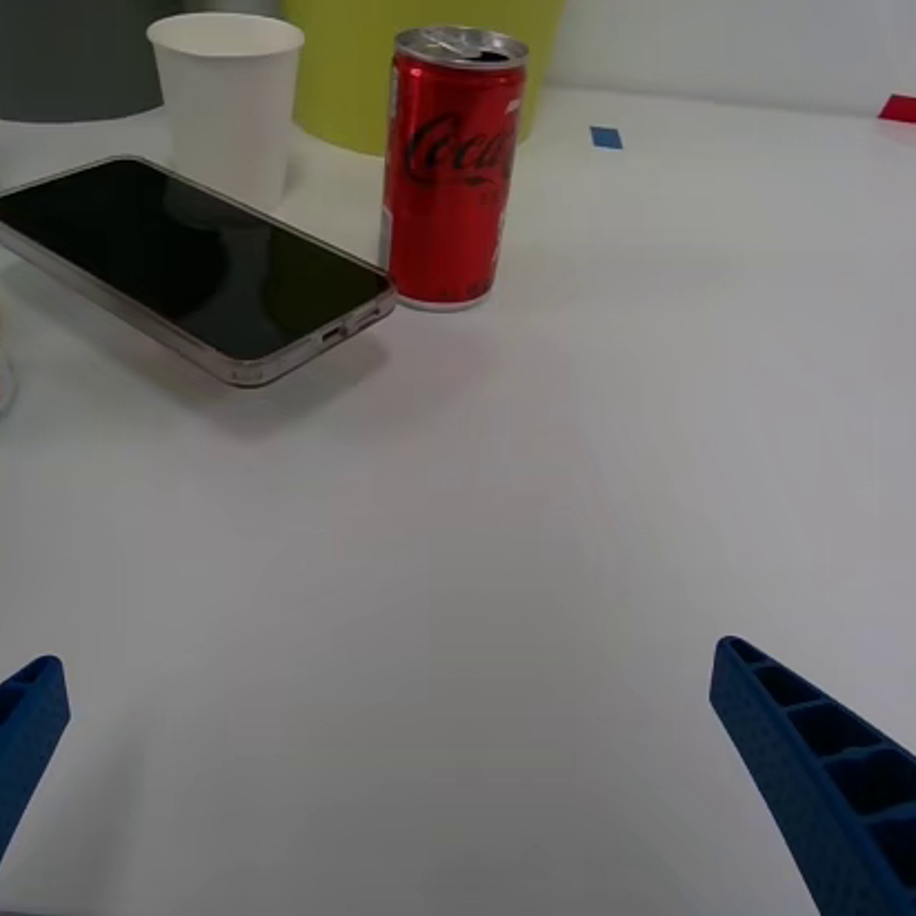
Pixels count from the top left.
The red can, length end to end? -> 4.4 inches
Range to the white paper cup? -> 15.3 inches
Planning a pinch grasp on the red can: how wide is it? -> 2.0 inches
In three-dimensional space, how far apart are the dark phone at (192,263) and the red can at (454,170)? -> 4.2 inches
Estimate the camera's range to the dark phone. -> 12.4 inches
